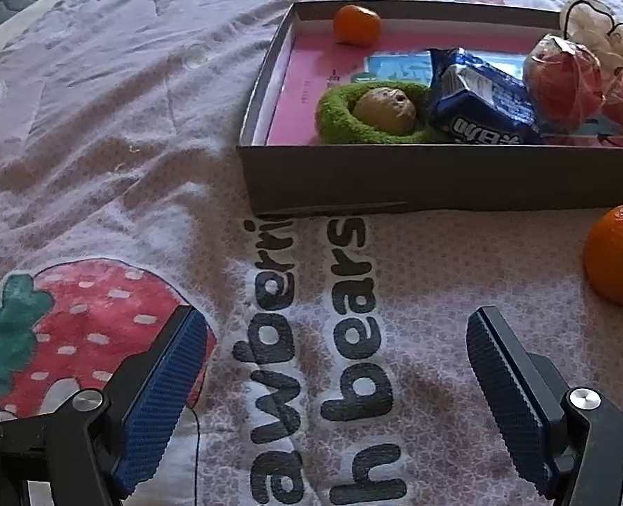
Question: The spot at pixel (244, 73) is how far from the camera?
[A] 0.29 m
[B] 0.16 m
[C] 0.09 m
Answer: A

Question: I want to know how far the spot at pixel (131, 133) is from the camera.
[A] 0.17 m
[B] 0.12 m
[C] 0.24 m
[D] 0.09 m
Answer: C

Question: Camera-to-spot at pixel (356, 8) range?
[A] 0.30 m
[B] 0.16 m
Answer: A

